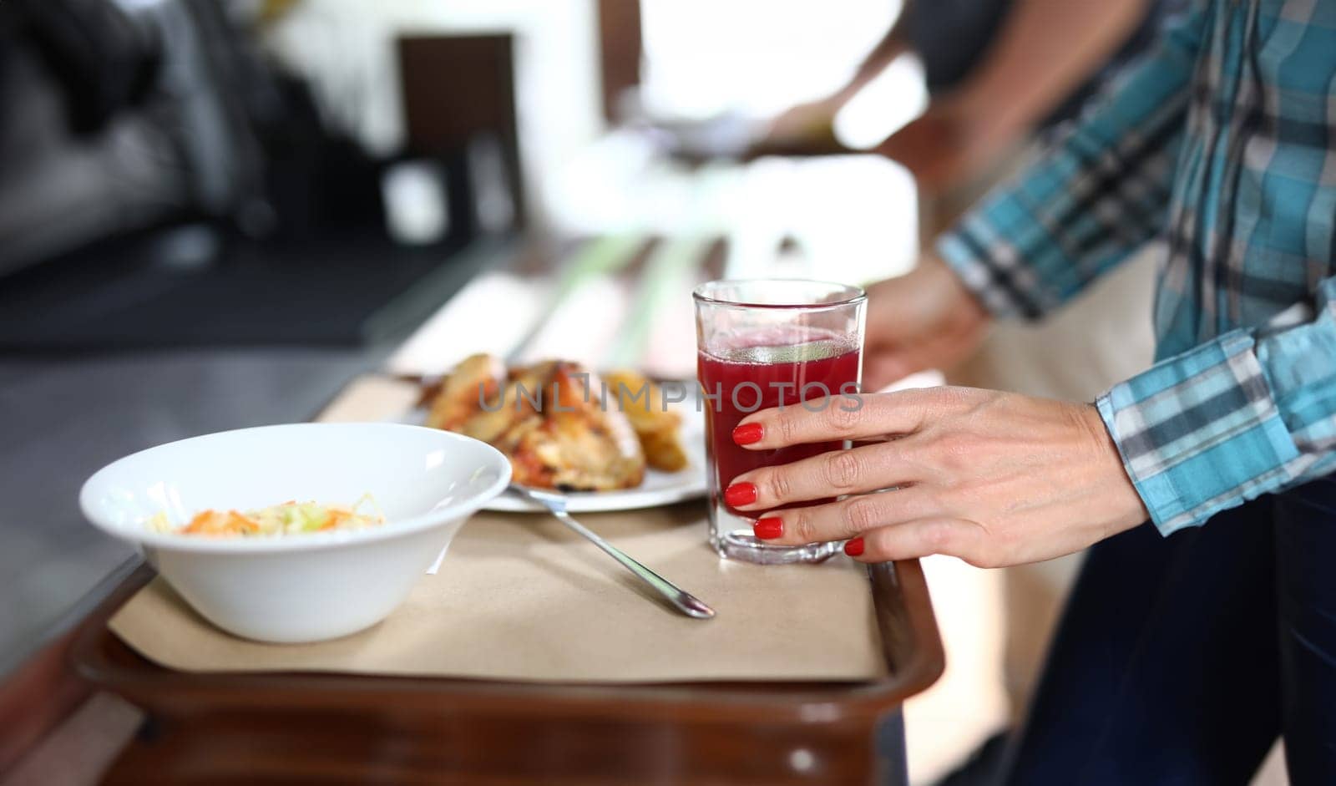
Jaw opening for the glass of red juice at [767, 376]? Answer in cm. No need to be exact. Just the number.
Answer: 7
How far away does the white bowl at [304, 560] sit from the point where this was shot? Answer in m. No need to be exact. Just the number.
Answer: 0.61
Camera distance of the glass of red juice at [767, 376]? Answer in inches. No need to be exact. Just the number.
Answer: 28
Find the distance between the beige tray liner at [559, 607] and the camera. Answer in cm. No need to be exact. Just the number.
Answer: 67
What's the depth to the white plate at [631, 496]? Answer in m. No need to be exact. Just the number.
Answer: 0.76
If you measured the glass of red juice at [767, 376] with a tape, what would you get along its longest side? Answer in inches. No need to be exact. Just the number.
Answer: 5
